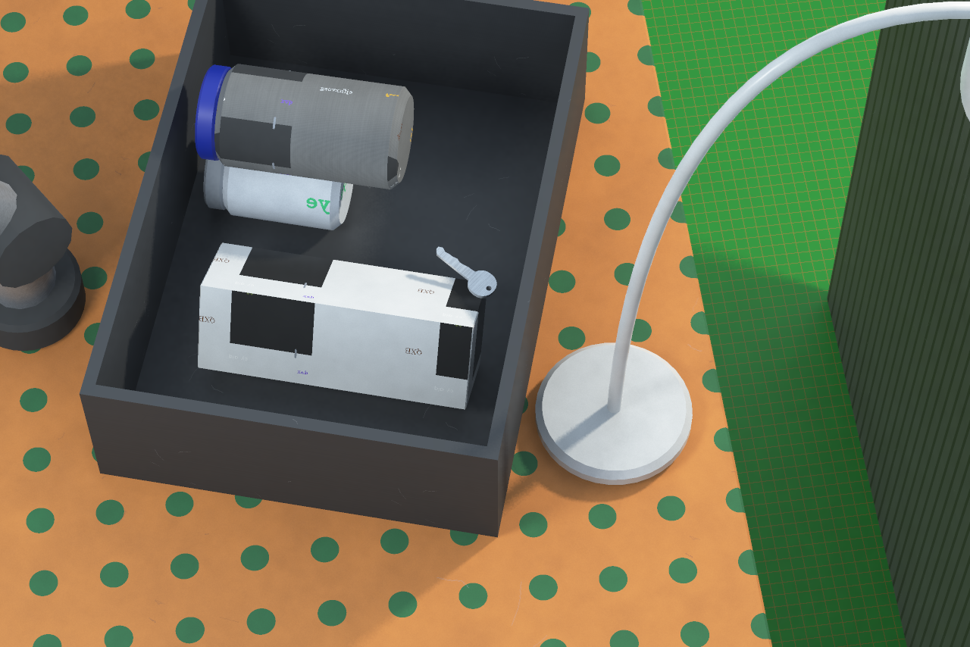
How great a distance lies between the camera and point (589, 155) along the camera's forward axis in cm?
219.0

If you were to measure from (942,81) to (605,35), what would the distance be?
1.415 ft

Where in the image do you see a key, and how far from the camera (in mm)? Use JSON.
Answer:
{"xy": [473, 277], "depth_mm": 2034}

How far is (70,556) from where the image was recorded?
2009mm

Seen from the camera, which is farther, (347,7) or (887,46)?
(887,46)

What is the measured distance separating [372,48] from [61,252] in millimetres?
324

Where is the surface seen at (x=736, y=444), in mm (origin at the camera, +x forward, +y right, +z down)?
(3115, 285, 137)

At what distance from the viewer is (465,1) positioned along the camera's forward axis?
6.958 ft

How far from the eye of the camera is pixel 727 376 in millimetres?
3161

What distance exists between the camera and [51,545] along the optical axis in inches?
79.25

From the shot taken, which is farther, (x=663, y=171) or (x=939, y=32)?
(x=939, y=32)

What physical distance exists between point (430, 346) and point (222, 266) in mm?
169

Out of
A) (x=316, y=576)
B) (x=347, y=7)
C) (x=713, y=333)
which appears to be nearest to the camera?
(x=316, y=576)

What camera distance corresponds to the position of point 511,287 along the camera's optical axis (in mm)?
2123

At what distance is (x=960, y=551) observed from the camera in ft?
8.794

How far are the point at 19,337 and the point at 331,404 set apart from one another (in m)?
0.241

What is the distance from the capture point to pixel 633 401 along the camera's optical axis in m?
2.054

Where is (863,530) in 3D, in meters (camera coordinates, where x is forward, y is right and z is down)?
(3.058, 0.421, 0.230)
